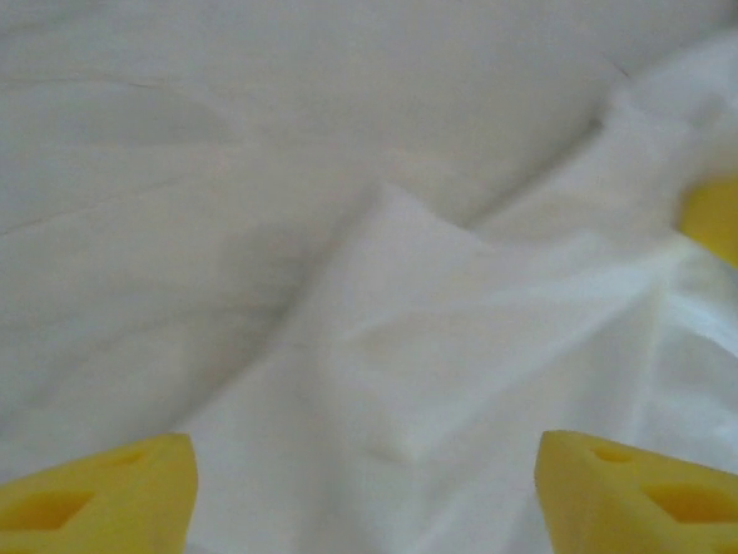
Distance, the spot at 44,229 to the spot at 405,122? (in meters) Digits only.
0.129

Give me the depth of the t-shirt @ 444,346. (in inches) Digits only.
7.4

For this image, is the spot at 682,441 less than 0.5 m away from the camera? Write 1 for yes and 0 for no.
1

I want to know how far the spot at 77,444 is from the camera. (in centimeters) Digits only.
16.3

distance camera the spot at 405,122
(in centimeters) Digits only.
18.2

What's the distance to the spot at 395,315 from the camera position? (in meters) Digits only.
0.184

